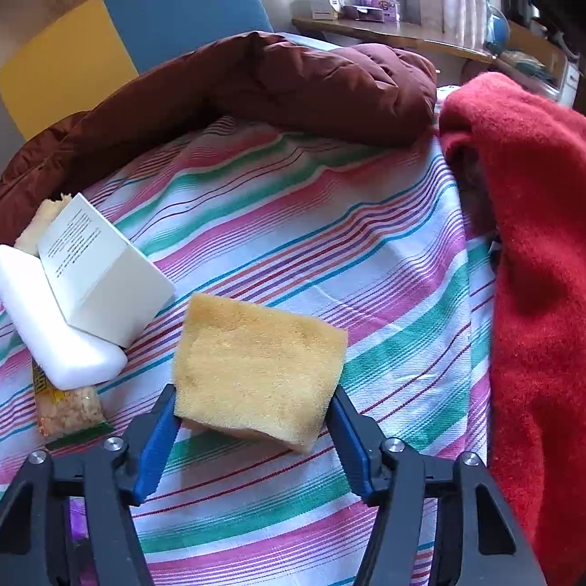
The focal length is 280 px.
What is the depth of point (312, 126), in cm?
18.2
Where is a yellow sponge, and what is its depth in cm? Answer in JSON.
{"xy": [255, 371], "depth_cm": 10.9}
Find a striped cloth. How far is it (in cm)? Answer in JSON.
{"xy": [355, 236], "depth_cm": 15.4}
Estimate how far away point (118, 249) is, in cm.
12.0
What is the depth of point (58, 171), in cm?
22.1
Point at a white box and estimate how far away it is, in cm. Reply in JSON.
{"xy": [107, 287], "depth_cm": 12.2}
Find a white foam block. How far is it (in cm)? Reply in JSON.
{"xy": [75, 359], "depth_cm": 10.2}
